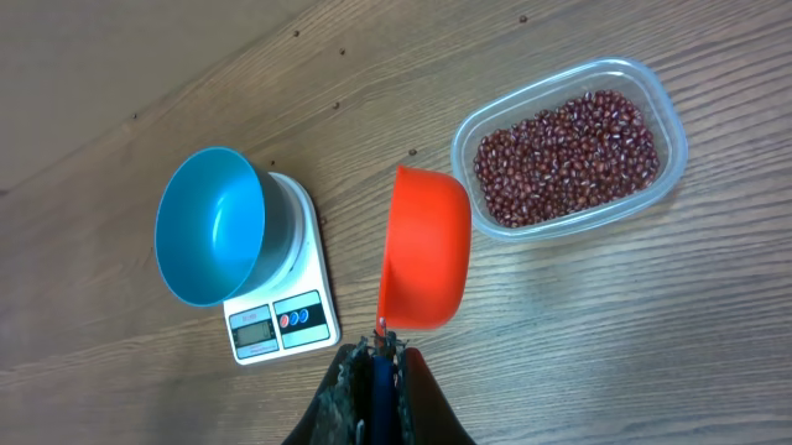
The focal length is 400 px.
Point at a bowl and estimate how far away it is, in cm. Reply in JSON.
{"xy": [614, 73], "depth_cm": 29.7}
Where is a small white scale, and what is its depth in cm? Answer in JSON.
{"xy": [281, 322], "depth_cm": 45.9}
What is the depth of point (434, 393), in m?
0.070
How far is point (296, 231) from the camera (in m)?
0.442
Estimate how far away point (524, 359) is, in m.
0.357
